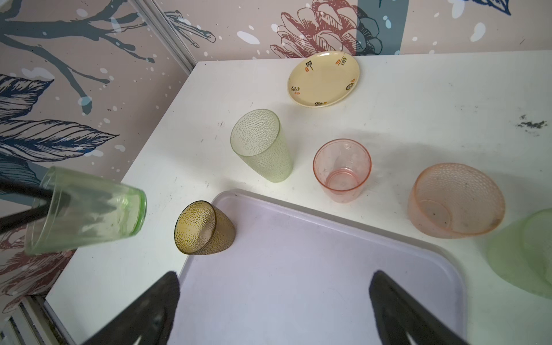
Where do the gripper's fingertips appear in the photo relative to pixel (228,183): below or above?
below
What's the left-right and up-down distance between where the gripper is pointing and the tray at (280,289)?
right by 0.8 cm, down by 18.6 cm
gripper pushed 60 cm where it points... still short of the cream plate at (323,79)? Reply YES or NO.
NO
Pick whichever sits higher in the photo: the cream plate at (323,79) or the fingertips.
the cream plate at (323,79)
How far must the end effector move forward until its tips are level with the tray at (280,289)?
12.1 cm
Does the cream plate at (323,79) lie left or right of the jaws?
right
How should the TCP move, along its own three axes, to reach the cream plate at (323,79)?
right by 10.4 cm, up by 6.5 cm, forward by 40.8 cm
